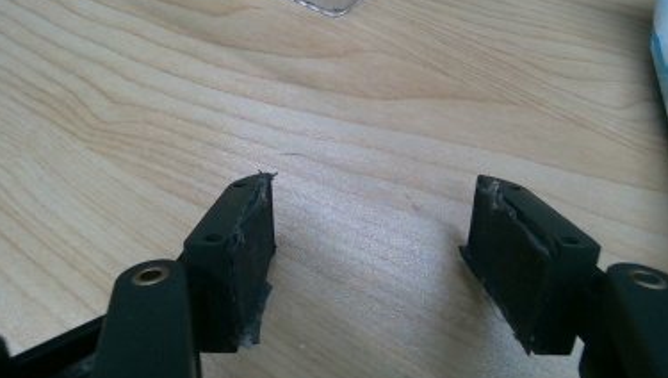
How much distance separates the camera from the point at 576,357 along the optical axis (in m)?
0.09

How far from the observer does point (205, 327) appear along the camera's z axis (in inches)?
2.69

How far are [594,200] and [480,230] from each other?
5.1 centimetres

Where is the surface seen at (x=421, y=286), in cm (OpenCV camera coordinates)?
(2.3, 2.6, 10.2)

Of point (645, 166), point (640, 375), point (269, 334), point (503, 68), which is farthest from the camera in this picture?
point (503, 68)

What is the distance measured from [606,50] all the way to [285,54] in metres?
0.12

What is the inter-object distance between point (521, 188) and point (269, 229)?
58 mm

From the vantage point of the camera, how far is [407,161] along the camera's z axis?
12.2 centimetres

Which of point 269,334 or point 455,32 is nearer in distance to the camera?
point 269,334

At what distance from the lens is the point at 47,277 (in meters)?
0.10

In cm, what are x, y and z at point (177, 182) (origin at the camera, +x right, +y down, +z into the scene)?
(-4.8, -0.2, 11.9)

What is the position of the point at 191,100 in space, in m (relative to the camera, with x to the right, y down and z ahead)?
(-0.049, -0.031, 0.135)

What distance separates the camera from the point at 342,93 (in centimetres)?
13.6

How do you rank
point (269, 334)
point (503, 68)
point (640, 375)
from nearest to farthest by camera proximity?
point (640, 375), point (269, 334), point (503, 68)

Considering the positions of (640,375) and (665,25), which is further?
(665,25)

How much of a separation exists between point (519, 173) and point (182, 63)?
0.406 ft

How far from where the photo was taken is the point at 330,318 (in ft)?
0.32

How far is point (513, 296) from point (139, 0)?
17.7 cm

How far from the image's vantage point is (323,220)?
0.11 metres

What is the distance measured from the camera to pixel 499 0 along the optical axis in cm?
16.2

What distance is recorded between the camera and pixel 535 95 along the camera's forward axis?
0.14 meters

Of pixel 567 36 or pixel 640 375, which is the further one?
pixel 567 36
